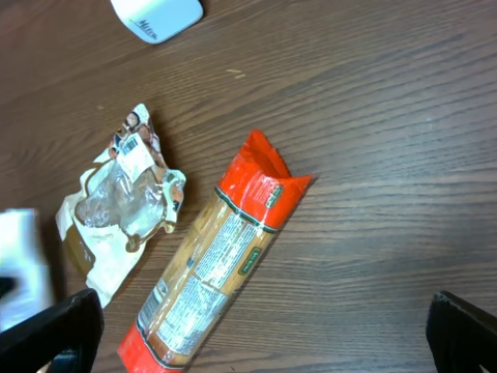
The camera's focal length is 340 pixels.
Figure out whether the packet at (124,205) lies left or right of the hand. Left
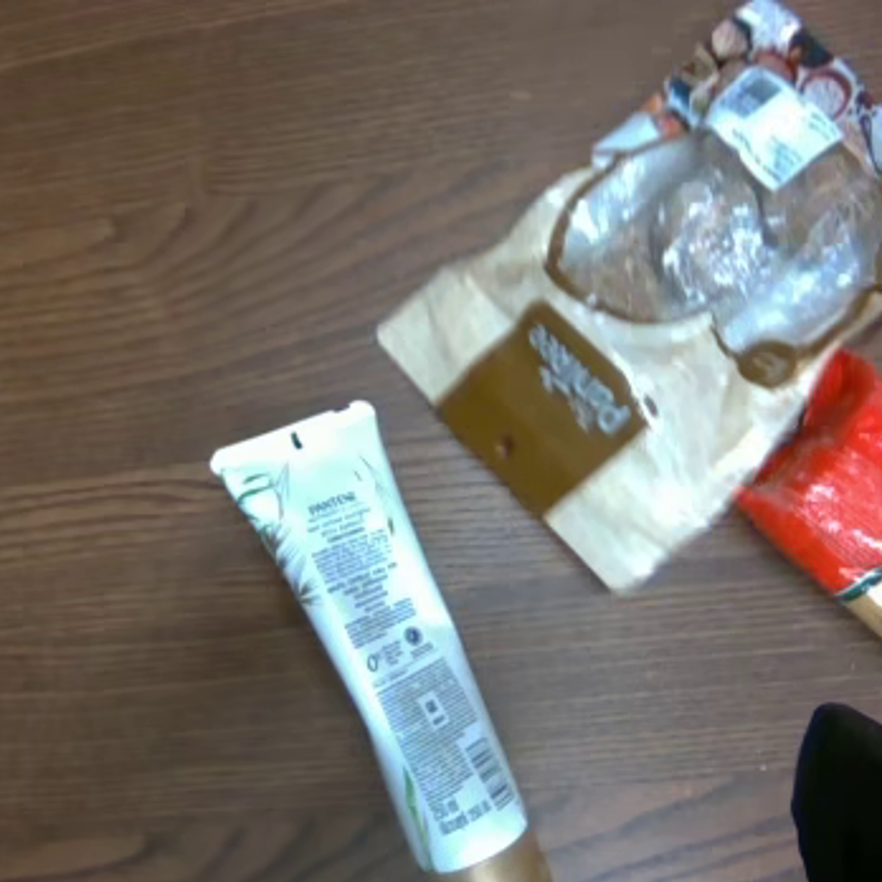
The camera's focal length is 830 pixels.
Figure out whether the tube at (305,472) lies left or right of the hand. Left
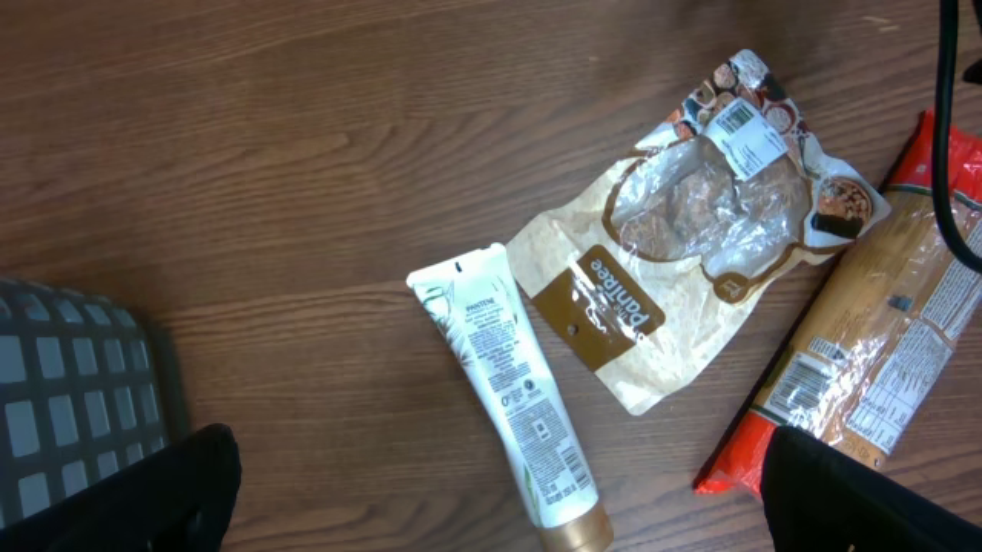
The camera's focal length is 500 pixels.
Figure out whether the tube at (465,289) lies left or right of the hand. Left
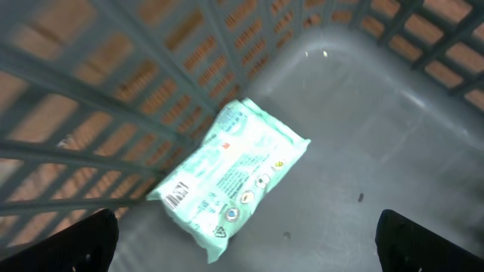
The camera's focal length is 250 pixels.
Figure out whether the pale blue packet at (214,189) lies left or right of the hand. Left
